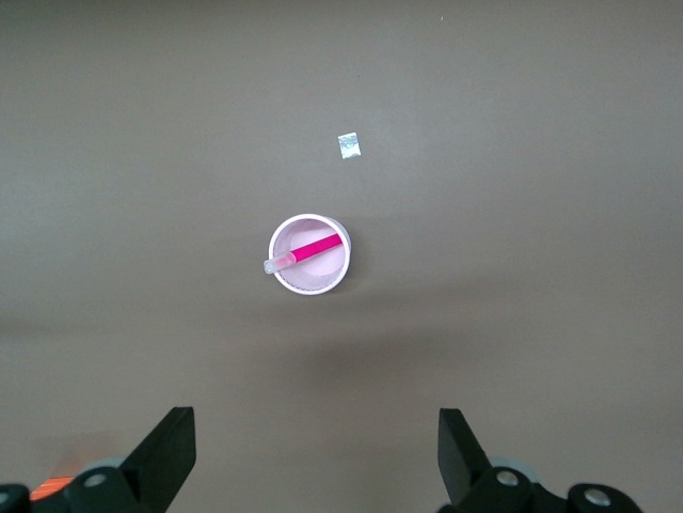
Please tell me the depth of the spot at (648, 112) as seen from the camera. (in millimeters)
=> 497 mm
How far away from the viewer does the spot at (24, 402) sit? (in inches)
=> 24.0 in
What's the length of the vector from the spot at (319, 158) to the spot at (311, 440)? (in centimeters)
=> 39.4 cm
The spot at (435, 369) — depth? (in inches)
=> 22.2 in
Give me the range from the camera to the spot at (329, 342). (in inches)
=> 22.3 in
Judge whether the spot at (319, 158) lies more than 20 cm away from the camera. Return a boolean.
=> True
